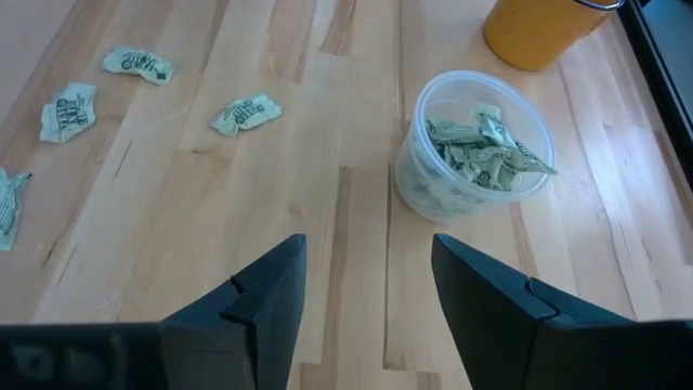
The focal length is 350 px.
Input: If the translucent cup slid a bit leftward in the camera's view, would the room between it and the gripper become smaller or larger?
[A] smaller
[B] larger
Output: [A] smaller
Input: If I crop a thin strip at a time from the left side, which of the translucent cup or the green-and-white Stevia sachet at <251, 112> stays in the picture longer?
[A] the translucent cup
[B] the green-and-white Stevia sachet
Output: [A] the translucent cup
